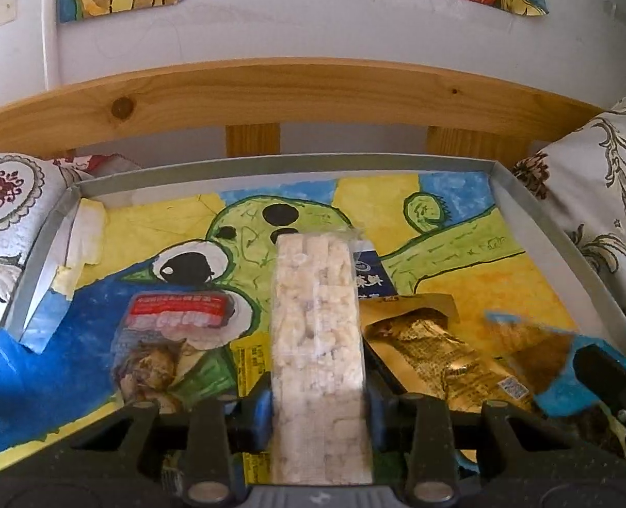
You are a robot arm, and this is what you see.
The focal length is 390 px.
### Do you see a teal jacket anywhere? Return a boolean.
False

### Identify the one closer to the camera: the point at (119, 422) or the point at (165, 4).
point at (119, 422)

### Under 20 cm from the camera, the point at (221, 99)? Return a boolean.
False

